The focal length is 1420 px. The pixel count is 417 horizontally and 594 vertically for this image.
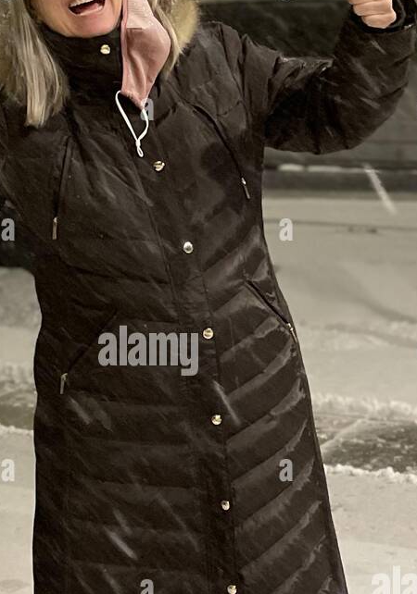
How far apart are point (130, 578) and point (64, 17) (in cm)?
105

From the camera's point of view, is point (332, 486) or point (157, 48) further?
point (332, 486)

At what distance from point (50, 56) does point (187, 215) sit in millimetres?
385

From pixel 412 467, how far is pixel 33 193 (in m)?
3.03

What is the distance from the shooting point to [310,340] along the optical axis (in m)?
7.24

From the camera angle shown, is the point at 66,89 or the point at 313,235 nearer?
the point at 66,89

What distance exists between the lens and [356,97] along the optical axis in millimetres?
2623

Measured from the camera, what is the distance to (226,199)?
8.76 ft

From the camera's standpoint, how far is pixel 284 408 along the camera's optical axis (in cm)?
272

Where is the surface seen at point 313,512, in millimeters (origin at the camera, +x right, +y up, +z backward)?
(208, -426, -2801)

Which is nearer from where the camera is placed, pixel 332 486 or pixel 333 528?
pixel 333 528

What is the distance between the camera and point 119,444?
264cm

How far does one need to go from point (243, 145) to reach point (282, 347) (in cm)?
39

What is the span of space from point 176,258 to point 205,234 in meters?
0.08

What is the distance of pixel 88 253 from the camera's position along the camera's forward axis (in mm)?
2606

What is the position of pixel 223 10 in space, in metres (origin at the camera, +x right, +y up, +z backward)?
(0.11, 2.13, -10.77)

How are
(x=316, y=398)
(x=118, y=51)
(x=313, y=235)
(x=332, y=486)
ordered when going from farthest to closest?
(x=313, y=235), (x=316, y=398), (x=332, y=486), (x=118, y=51)

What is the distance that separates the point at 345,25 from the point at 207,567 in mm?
1038

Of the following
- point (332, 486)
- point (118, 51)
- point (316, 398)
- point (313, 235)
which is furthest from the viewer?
point (313, 235)

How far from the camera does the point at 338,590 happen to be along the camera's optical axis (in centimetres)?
285

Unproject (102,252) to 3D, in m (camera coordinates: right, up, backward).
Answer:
(-0.19, 0.08, -2.60)

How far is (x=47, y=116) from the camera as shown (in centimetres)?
262

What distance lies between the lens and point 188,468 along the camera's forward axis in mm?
2618
